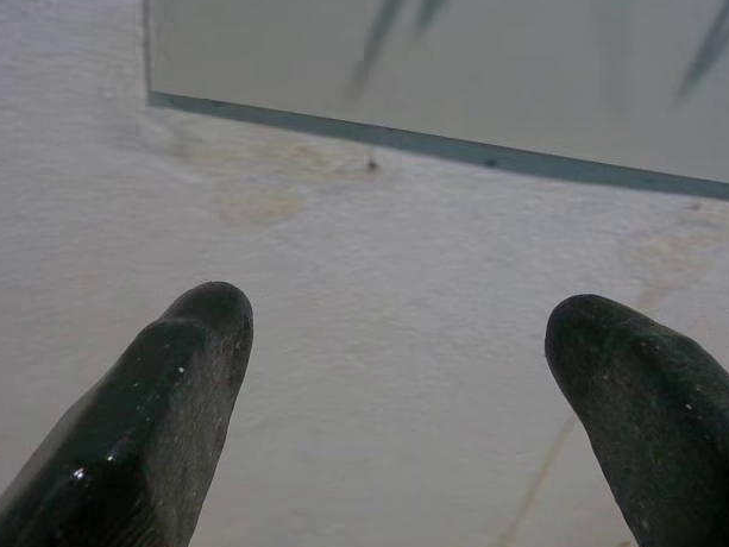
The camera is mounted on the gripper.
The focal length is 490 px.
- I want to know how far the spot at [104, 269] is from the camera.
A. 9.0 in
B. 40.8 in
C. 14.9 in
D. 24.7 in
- A
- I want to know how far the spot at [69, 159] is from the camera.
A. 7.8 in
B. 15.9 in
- A
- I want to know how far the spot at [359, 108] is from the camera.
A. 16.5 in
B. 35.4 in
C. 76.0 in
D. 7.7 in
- D
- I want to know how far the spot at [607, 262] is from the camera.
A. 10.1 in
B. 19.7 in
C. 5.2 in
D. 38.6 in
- A
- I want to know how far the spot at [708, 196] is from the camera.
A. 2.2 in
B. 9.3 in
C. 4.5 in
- B
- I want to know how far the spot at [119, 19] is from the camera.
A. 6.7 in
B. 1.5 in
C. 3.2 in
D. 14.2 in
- A
